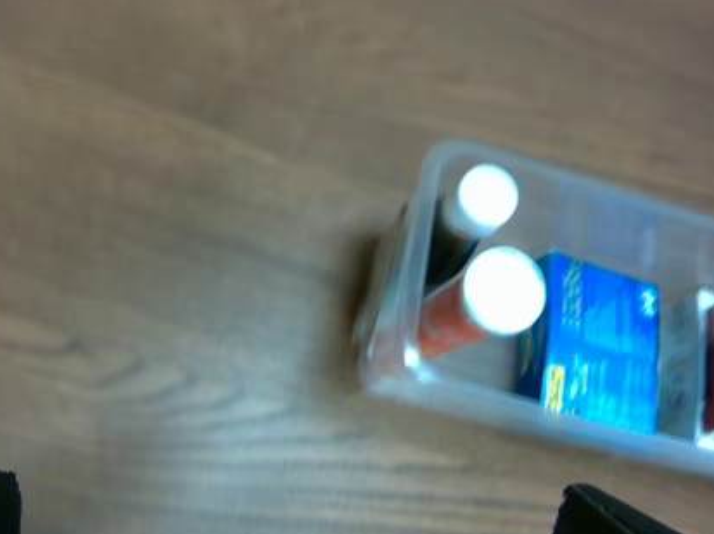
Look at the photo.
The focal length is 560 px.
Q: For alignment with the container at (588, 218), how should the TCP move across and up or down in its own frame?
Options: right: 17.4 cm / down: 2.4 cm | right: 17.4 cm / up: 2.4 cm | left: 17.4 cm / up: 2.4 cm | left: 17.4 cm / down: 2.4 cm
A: right: 17.4 cm / down: 2.4 cm
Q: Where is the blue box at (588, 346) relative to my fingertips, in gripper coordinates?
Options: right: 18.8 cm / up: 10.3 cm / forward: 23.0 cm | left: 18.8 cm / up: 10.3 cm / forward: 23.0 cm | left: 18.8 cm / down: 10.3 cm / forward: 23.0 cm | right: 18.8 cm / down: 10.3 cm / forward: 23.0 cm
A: right: 18.8 cm / down: 10.3 cm / forward: 23.0 cm
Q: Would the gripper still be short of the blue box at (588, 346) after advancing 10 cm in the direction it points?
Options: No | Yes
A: Yes
